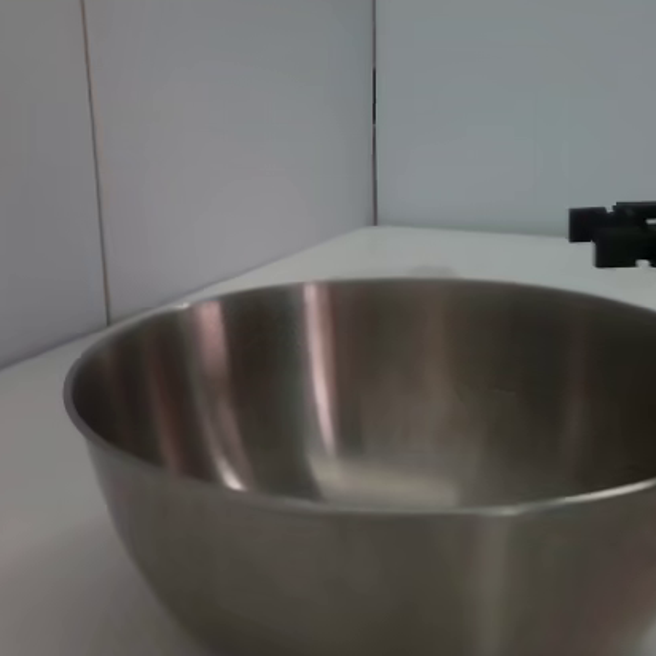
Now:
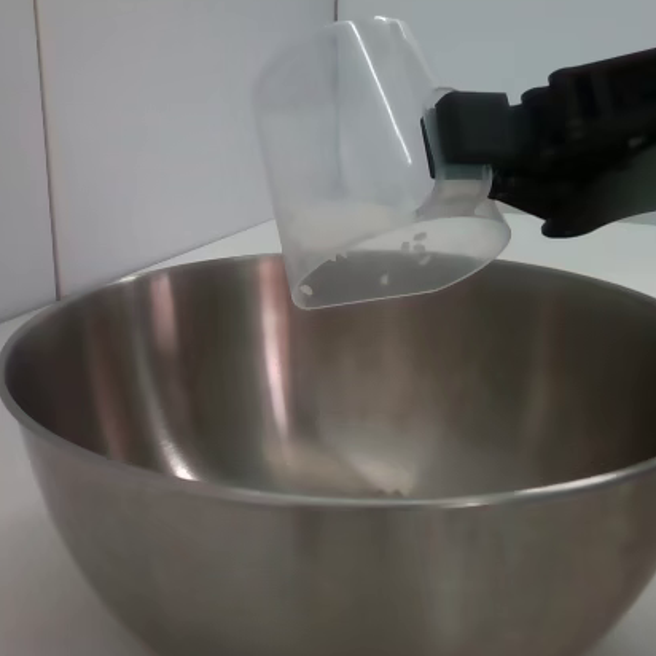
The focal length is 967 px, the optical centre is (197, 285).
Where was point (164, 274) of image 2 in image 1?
[215, 303]
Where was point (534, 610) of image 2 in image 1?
[569, 612]
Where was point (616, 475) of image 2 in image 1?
[643, 485]
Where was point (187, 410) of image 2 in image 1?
[237, 428]
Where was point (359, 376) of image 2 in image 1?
[401, 395]
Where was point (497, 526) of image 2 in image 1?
[532, 532]
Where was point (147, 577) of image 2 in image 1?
[208, 581]
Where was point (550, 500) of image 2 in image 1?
[580, 509]
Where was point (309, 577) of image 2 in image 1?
[359, 580]
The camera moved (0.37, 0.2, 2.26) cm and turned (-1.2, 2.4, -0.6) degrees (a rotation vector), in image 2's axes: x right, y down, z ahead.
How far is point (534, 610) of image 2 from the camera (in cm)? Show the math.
Same point in image 1: (569, 612)
Lens distortion: small
Corrected for the turn = (569, 612) rotated by (1.2, -2.4, 0.6) degrees = (518, 588)
Parallax in y = 588 − 610 = -22 px
Pixels from centre = 588 − 285 = 303 px
Depth = (focal length × move down − pixels from centre × move ahead) ÷ parallax = (967 × 0.2 − 303 × 2.26) ÷ (-22) = (193.4 − 684.78) ÷ (-22) = -491.38 ÷ (-22) = 22.3 cm
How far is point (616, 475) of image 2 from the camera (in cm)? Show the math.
Same point in image 1: (643, 485)
Lens distortion: small
Corrected for the turn = (643, 485) rotated by (1.2, -2.4, 0.6) degrees = (591, 465)
Parallax in x = 591 − 616 = -25 px
Pixels from centre = 591 − 197 = 394 px
Depth = (focal length × move right − pixels from centre × move ahead) ÷ parallax = (967 × 0.37 − 394 × 2.26) ÷ (-25) = (357.79 − 890.44) ÷ (-25) = -532.65 ÷ (-25) = 21.3 cm
